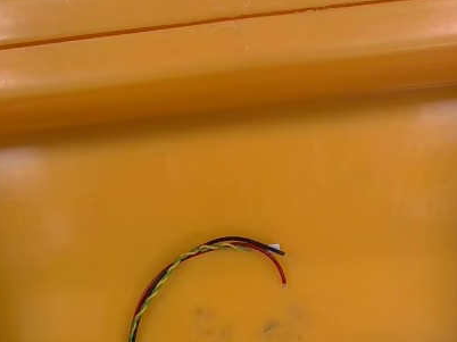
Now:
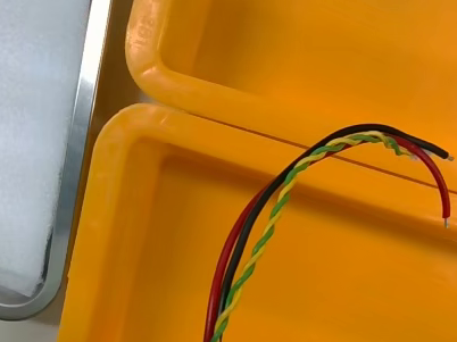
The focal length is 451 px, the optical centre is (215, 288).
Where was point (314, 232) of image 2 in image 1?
[128, 164]
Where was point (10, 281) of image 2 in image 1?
out of view
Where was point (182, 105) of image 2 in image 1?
out of view
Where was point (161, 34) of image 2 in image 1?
out of view
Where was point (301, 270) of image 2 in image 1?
[137, 216]
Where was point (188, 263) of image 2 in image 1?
[6, 264]
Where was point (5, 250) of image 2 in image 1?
out of view
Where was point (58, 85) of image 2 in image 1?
out of view
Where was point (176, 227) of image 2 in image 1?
out of view
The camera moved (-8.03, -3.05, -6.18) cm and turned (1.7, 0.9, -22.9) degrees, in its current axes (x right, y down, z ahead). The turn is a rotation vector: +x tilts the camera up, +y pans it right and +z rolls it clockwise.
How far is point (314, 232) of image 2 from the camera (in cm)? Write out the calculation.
Same point in image 1: (128, 164)
Lens distortion: small
With the camera's turn undone = (128, 164) rotated by (-1.7, -0.9, 22.9) degrees = (174, 152)
Shift in x = 174 - 314 = -140 px
Pixels from centre = 174 - 215 = -41 px
Depth = (focal length * move right - pixels from centre * move ahead) / shift = (451 * (-8.03) - (-41) * (-6.18)) / (-140) = (-3621.53 - 253.38) / (-140) = -3874.91 / (-140) = 27.7 cm
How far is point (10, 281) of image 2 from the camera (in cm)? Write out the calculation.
Same point in image 1: out of view, so can't triangulate
Depth ~ 29.4 cm
